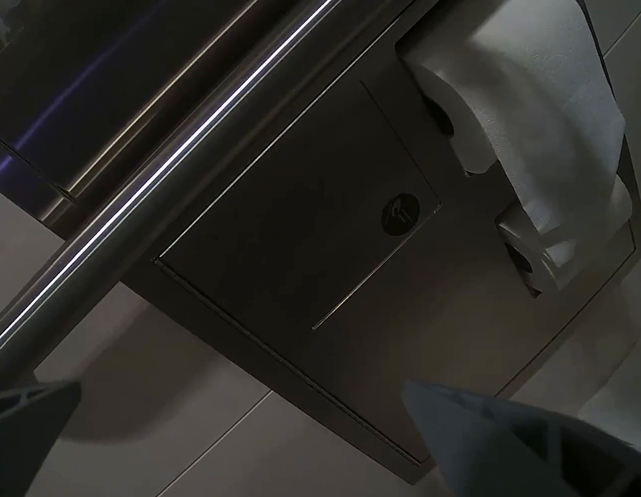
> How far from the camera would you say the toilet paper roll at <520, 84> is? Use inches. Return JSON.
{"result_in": 13.8}
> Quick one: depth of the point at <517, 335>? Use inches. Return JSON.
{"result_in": 22.8}
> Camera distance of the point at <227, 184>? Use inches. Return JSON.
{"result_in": 13.3}
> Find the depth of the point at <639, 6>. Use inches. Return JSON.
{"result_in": 18.3}
